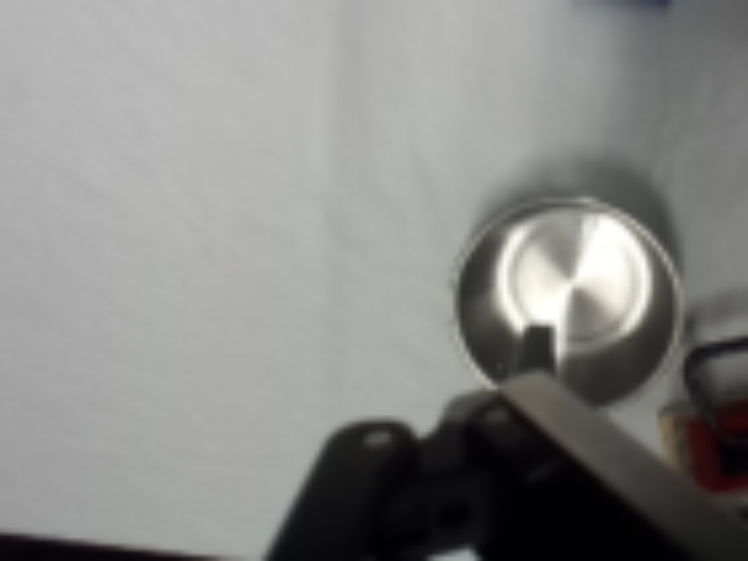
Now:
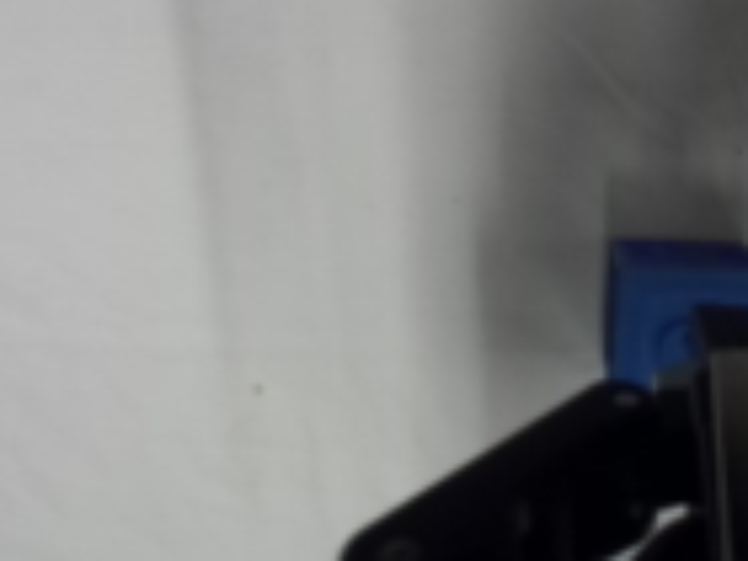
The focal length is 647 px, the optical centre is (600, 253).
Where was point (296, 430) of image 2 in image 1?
[351, 3]
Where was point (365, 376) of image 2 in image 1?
out of view
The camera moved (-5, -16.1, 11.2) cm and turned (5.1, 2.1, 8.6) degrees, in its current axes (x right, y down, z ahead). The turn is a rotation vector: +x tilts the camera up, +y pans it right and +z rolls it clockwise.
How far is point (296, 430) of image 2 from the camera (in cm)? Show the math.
Same point in image 1: (351, 3)
Lens distortion: small
Without the rotation = (351, 3) rotated by (-5.1, -2.1, -8.6) degrees = (301, 104)
Parallax in y = 104 - 430 = -326 px
Pixels from centre = 104 - 253 = -149 px
Depth = (focal length * move down - pixels from centre * move ahead) / parallax = (647 * (-16.1) - (-149) * 11.2) / (-326) = (-10416.7 - (-1668.8)) / (-326) = -8747.9 / (-326) = 26.8 cm
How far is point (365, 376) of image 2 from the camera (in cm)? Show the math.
Same point in image 1: out of view, so can't triangulate
Depth ≈ 26.3 cm
